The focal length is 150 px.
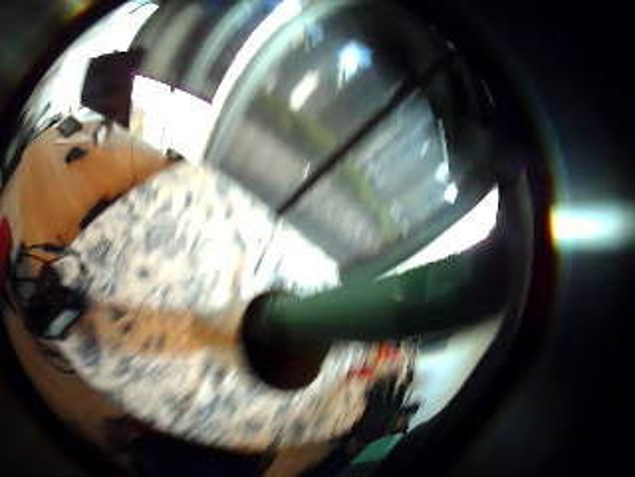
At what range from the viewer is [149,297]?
0.807 ft

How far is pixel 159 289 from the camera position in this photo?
0.867 feet

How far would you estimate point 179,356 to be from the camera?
0.227 meters

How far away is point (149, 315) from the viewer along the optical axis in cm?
23.1

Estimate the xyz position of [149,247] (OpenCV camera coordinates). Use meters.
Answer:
(-0.268, 0.010, 0.283)

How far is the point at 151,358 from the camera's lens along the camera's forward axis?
0.194 m

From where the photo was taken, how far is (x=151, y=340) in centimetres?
21.1

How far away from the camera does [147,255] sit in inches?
10.82

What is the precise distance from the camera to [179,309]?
27.1cm

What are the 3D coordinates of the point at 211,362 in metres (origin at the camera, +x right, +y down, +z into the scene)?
(-0.125, 0.249, 0.254)

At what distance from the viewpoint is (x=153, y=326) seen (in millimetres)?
226
